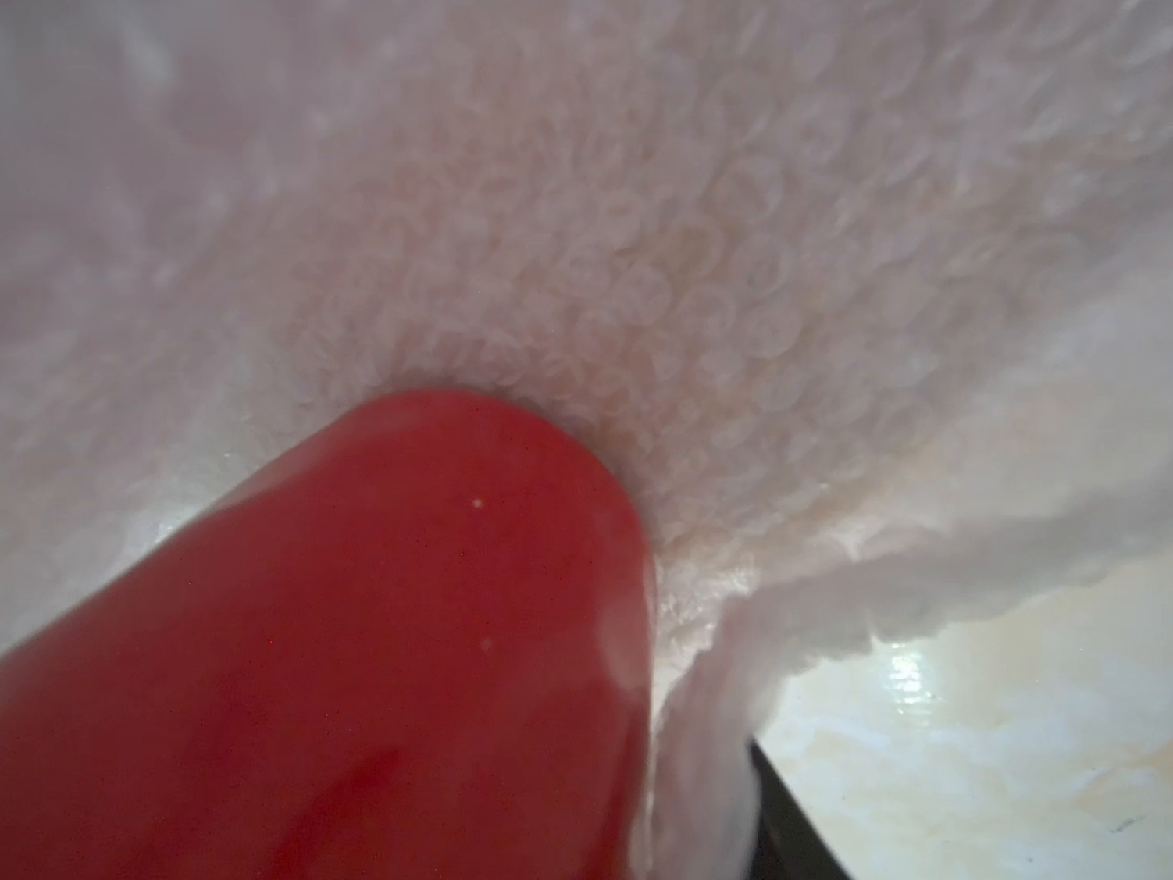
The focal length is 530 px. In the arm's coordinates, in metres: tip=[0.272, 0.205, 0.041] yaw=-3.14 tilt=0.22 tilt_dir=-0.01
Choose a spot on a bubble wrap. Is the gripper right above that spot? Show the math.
Bubble wrap: at (916, 264)
Where the gripper would land: (635, 595)
Gap right in the image ≈ 0.043 m
Gap up in the image ≈ 0.073 m
Image right, in the arm's axes = (cos(yaw), sin(yaw)) = (cos(-3.14), sin(-3.14)) = (-1.000, -0.002)
Image up, in the arm's axes = (-sin(yaw), cos(yaw)) = (0.002, -1.000)
Move = gap right · image right + gap up · image up = 0.043 · (-1.000, -0.002) + 0.073 · (0.002, -1.000) = (-0.043, -0.073) m
Goal = tip + move = (0.272, 0.205) + (-0.043, -0.073) = (0.229, 0.132) m
Length of the move = √((-0.043)² + (-0.073)²) = 0.085 m
Lined up (within 0.02 m)? 0.085 ≥ 0.02, so no
